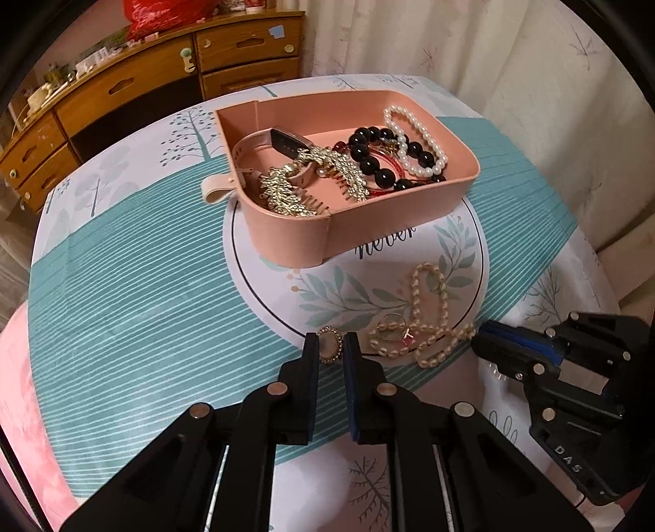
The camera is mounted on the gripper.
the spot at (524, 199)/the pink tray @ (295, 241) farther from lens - The spot at (524, 199).
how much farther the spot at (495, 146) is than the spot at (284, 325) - 12 centimetres.
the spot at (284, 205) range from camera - 15 centimetres.
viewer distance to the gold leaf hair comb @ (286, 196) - 15 centimetres.
